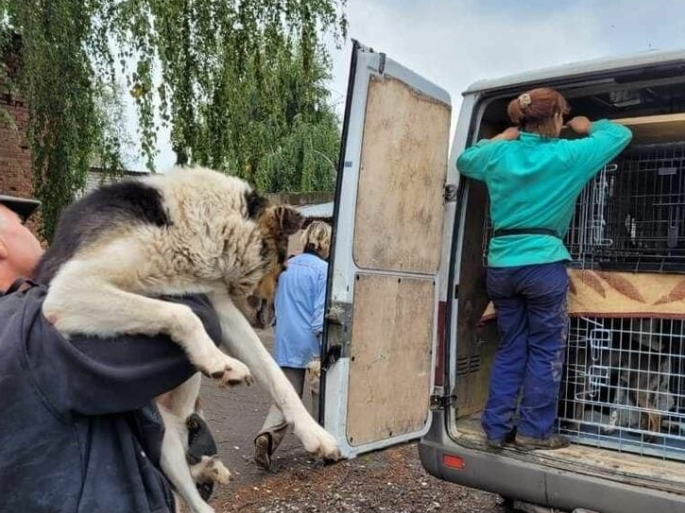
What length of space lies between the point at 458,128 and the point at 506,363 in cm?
140

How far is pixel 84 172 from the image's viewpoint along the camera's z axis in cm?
836

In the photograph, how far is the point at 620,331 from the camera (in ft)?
12.4

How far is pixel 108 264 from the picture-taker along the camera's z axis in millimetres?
1675

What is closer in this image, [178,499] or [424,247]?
[178,499]

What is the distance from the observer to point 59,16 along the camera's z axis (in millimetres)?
7304

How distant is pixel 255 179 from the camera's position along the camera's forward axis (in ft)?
27.7

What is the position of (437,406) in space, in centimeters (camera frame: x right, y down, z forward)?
(55, 88, 368)

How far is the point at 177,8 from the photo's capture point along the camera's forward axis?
679 centimetres

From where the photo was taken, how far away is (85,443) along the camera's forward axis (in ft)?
4.03

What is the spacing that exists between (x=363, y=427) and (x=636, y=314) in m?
1.66

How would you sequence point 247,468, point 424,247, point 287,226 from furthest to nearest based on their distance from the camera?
point 247,468 → point 424,247 → point 287,226

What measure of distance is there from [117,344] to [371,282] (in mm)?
2362

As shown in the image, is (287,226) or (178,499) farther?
(178,499)

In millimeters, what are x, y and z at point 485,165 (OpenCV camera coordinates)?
(791, -502, 3635)

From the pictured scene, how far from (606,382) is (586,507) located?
3.50 ft

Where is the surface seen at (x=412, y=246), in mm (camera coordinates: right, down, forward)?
(416, -58, 3847)

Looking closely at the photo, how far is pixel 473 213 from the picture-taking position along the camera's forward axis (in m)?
4.20

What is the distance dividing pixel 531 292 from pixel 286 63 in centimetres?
557

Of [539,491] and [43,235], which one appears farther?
[43,235]

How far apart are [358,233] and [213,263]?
5.68 ft

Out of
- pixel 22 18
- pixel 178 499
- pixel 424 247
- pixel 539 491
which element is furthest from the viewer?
pixel 22 18

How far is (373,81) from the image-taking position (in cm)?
350
